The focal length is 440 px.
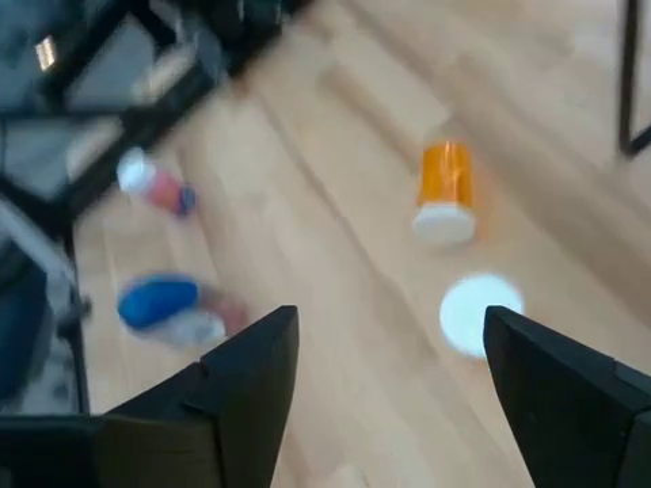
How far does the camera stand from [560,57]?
0.34m

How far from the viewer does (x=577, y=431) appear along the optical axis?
0.219ft

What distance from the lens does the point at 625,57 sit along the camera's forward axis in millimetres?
217

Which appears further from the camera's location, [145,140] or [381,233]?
[145,140]

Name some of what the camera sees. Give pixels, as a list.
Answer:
- upright bottle (480,315)

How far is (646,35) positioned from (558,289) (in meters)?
0.21

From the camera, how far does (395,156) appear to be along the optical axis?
0.39m

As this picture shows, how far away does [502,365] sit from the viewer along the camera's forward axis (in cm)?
9.3

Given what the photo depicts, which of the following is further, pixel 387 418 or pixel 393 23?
pixel 393 23

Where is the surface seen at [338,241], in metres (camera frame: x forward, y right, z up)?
(0.387, 0.012, 0.002)

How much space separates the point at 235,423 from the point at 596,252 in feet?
0.92

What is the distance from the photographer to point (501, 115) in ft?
1.15

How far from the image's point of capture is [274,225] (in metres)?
0.44

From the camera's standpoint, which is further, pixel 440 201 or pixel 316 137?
pixel 316 137

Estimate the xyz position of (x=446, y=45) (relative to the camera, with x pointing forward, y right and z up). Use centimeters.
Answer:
(41.5, 11.7, 19.1)

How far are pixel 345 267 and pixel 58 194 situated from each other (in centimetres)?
49.9

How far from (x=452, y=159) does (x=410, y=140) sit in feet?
0.27

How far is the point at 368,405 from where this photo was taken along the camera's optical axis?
31.1 centimetres
